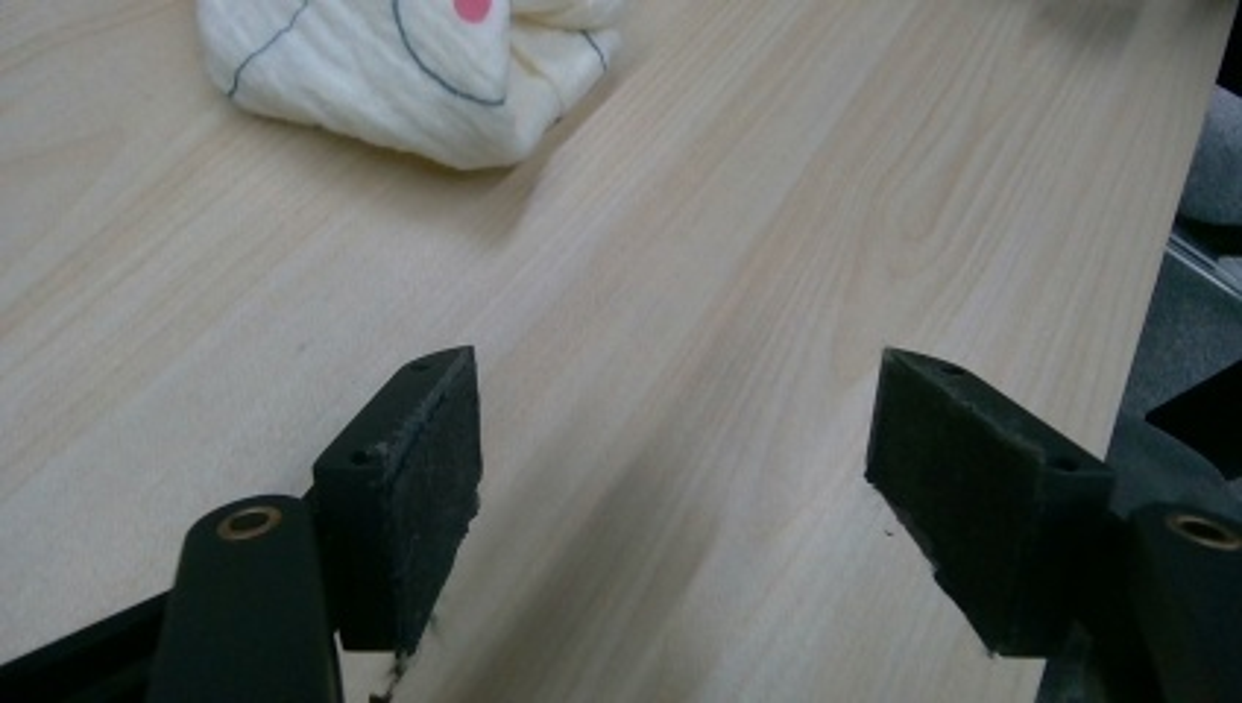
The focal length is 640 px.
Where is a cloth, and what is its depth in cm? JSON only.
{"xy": [411, 68], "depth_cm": 12.8}
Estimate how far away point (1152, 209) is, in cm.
20.5
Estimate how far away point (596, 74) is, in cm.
16.7
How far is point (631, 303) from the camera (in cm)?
15.2
